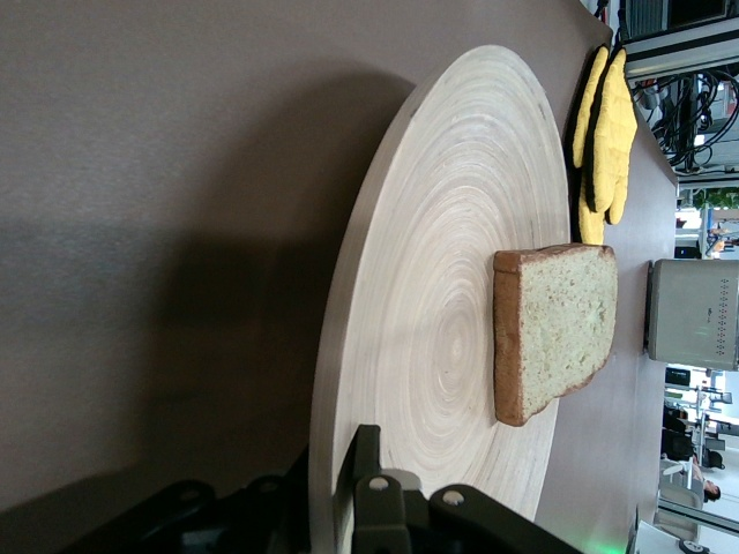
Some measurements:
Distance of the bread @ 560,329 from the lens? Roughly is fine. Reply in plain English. The camera is 313 mm from the bread @ 560,329.
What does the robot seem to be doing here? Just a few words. Possibly picking up or placing bread
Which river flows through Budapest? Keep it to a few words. The Danube
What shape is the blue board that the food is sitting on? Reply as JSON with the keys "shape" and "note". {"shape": "round", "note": "The board is not blue; it is a pale wood colour with ring patterns."}
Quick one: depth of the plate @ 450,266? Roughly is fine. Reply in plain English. The plate @ 450,266 sits about 247 mm away.
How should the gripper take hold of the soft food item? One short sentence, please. Grip it gently by its crust edges so that it doesn't get squashed or torn.
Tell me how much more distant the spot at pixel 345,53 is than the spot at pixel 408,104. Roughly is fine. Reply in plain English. Around 25 mm deeper.
